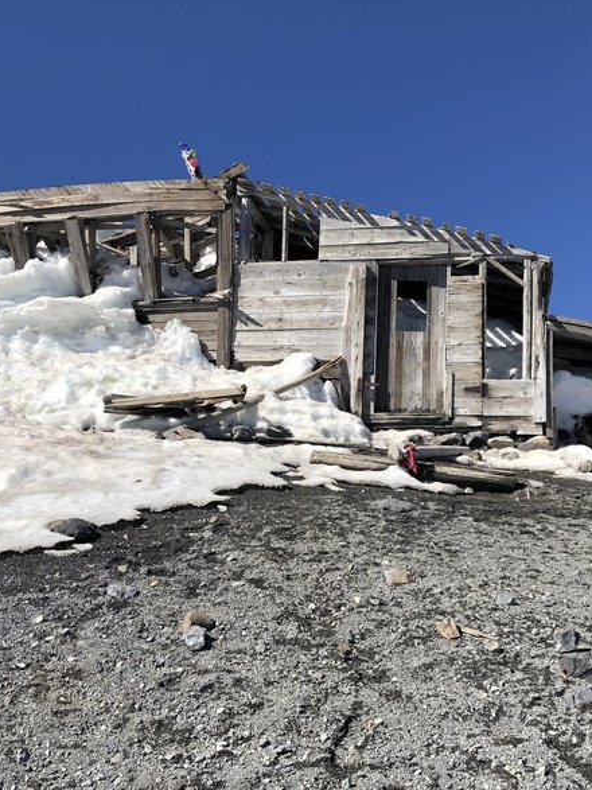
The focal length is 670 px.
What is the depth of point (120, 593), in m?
6.03
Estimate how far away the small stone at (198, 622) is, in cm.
542.2
